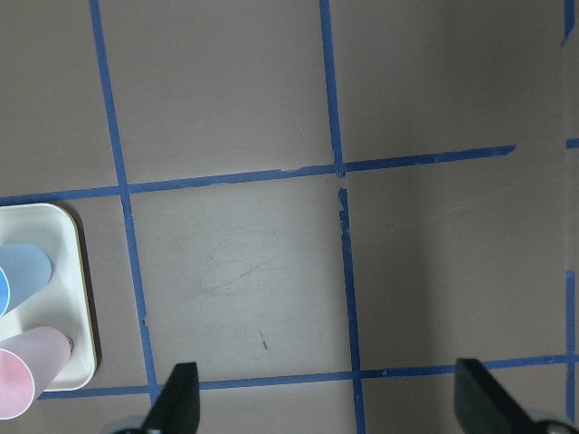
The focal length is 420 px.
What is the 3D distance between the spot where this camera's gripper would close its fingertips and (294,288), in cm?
31.6

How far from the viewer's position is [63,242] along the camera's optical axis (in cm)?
47.5

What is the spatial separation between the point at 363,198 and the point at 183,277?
22.1 cm

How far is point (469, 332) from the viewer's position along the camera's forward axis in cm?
47.3

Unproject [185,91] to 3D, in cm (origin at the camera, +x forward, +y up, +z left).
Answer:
(44.8, 13.6, 11.4)

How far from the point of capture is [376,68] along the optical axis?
436mm

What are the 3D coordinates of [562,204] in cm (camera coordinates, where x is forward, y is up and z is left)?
(44.8, 1.5, -28.9)

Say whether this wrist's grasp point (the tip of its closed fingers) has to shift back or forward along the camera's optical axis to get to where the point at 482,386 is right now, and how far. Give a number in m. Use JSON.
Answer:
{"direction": "back", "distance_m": 0.036}

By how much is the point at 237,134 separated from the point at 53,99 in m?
0.20

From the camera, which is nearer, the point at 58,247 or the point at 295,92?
the point at 295,92

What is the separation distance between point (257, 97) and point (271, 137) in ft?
0.15

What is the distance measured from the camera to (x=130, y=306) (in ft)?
1.60

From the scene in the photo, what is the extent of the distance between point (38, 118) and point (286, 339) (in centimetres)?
37.0

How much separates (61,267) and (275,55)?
33.7cm

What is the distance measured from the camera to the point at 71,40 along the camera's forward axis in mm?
446

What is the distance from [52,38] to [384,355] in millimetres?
505

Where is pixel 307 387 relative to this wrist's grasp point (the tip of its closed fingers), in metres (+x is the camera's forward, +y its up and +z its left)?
(0.331, -0.140, -0.005)

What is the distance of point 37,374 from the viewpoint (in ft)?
1.38

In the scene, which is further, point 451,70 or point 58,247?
point 58,247

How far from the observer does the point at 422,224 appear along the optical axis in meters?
0.46

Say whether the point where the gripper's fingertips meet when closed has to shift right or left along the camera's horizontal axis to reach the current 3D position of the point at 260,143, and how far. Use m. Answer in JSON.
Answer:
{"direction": "left", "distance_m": 0.047}

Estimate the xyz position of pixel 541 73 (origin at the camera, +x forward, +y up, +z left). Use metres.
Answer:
(0.430, 0.149, -0.256)

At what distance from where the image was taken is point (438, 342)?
477mm

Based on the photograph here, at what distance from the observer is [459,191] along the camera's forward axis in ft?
1.48

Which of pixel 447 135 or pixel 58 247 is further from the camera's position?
pixel 58 247
